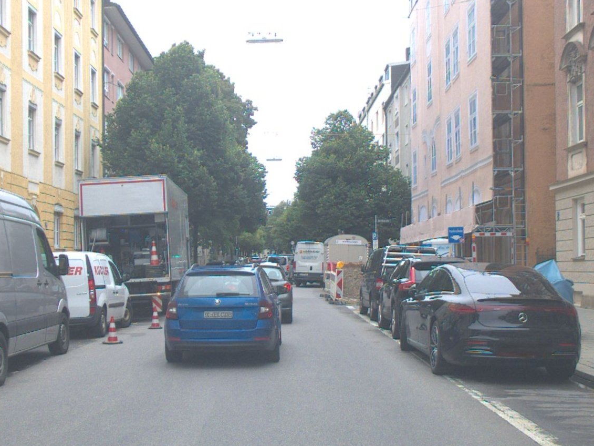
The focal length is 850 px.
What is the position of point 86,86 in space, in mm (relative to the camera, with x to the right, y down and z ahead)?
(-10854, -6679, 43515)

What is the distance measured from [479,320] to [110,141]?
34042 mm

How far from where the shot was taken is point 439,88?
4252 centimetres

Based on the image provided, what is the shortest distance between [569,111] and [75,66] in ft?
79.5

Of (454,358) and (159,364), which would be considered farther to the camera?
(159,364)

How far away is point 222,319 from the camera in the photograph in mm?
11969

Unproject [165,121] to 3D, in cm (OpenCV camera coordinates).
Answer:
(-720, -529, 4640)

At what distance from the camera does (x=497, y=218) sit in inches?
1449

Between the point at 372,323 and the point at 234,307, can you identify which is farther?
the point at 372,323

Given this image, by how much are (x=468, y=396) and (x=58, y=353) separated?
7670mm

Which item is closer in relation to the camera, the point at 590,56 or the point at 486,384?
the point at 486,384

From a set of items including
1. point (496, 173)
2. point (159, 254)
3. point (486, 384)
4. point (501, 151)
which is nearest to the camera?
point (486, 384)

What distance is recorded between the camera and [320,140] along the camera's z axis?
199 ft

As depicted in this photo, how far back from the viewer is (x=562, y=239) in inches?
1112

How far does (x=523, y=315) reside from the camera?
11.0m

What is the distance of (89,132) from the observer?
145ft

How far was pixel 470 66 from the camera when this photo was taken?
115 feet

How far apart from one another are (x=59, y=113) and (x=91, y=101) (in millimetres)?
6326

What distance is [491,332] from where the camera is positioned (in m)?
11.0

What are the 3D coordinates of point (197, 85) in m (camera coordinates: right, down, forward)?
(-5.07, -6.60, 43.08)

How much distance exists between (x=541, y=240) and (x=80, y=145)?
23214mm

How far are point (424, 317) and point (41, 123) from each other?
86.2 feet

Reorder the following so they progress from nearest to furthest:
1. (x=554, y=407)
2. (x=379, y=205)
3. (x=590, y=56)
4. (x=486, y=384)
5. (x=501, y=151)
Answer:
(x=554, y=407) < (x=486, y=384) < (x=590, y=56) < (x=501, y=151) < (x=379, y=205)
